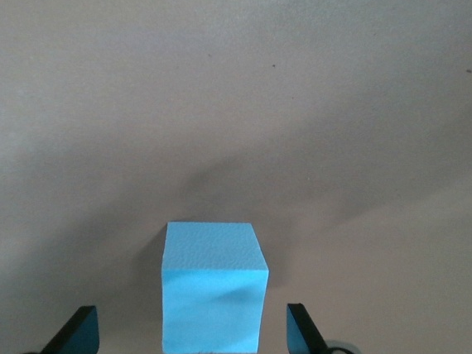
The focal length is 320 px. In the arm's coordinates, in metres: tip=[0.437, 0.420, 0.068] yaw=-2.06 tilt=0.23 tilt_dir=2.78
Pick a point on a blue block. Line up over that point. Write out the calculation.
Blue block: pixel (212, 288)
Where the gripper would land: (193, 304)
Gap right in the image ≈ 0.010 m
Gap up in the image ≈ 0.010 m
Image right, in the arm's axes = (cos(yaw), sin(yaw)) = (cos(-2.06), sin(-2.06)) = (-0.470, -0.883)
Image up, in the arm's axes = (-sin(yaw), cos(yaw)) = (0.883, -0.470)
Move = gap right * image right + gap up * image up = 0.010 * (-0.470, -0.883) + 0.010 * (0.883, -0.470) = (0.004, -0.014) m
New position = tip + move = (0.437, 0.420) + (0.004, -0.014) = (0.441, 0.406) m
Distance to move = sqrt(0.004^2 + (-0.014)^2) = 0.015 m
Lined up before the move (within 0.02 m)? 0.015 < 0.02, so yes
